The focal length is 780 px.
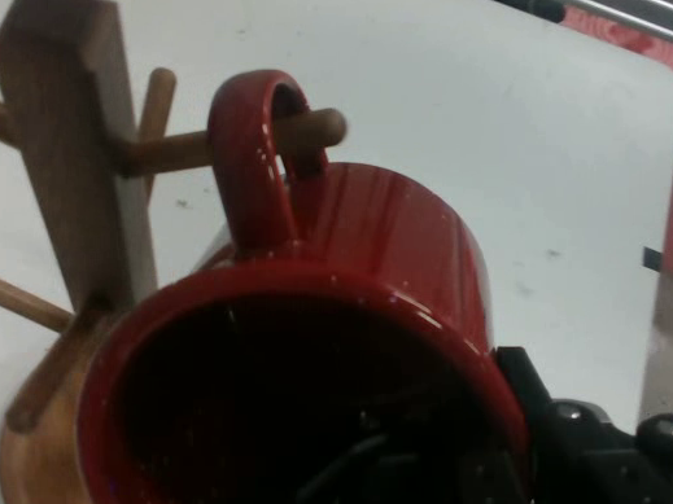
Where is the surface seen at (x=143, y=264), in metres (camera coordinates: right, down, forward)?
(-0.059, 0.004, 0.241)

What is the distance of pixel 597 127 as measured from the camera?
0.63 metres

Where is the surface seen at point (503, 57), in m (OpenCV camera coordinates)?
(0.141, -0.164, 0.658)

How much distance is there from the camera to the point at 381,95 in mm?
614

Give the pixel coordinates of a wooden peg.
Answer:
(314, 128)

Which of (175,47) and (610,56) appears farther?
(610,56)

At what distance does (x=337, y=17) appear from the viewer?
65.1 centimetres

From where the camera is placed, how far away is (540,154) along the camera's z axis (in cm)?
60.7

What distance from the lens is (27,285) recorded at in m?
0.48

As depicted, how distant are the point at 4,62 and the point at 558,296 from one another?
444 mm

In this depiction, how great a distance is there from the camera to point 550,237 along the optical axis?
566 millimetres

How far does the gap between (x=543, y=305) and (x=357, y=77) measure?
0.23 m

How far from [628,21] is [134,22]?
22.45 inches

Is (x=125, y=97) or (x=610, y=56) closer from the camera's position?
(x=125, y=97)

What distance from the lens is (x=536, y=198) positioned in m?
0.58

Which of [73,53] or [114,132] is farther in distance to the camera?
[114,132]

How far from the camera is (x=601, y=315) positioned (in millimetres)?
537

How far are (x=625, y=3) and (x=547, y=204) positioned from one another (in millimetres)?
414
